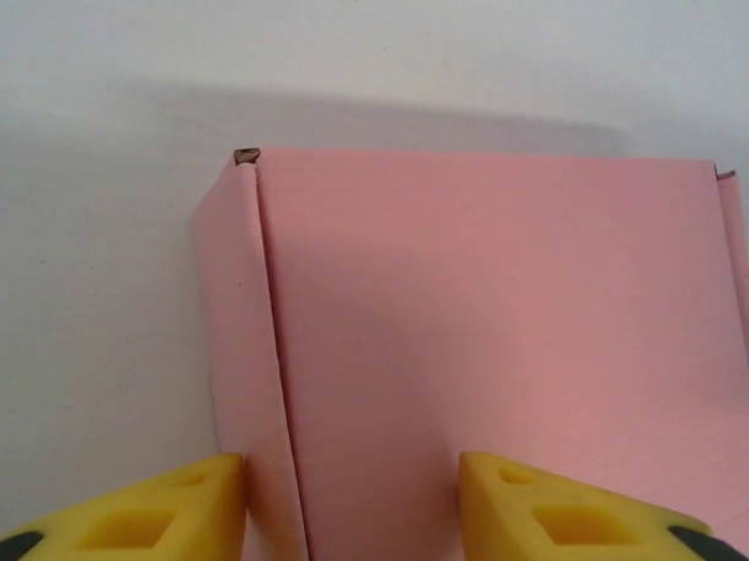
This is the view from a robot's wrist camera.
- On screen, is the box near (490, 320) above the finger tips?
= yes
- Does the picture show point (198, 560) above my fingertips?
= no
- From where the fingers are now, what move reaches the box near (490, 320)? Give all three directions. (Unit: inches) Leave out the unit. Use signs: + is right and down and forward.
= (1.0, -1.0, 0.7)
